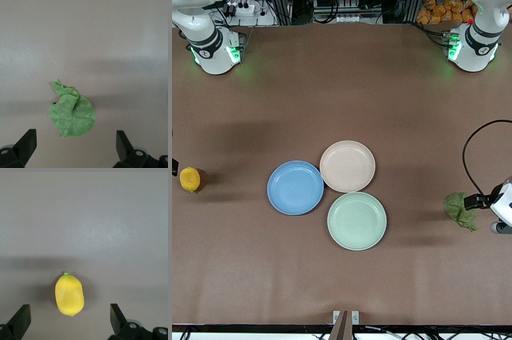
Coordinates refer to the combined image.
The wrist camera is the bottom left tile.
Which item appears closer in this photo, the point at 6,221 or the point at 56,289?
the point at 56,289

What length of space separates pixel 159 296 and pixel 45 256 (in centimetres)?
28.5

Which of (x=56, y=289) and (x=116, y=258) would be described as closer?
(x=56, y=289)

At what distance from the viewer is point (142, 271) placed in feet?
1.049

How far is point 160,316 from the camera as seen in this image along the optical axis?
1.079 ft

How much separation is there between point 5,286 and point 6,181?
9.28 inches

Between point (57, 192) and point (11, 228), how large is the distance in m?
0.132

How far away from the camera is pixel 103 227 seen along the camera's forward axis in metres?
0.308

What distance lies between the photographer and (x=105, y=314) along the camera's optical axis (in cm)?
32.1

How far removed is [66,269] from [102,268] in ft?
0.272

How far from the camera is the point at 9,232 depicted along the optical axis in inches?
11.73

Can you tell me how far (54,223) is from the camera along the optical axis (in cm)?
30.2

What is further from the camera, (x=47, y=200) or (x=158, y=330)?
(x=47, y=200)

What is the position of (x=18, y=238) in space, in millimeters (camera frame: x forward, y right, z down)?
(300, -147, -40)

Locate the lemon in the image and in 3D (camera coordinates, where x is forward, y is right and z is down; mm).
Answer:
[69,294], at (253, -27, 73)

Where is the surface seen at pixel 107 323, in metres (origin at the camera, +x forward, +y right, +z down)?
(0.323, 0.056, 0.162)

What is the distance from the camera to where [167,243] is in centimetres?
31.8

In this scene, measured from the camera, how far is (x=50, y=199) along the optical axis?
29.8 cm
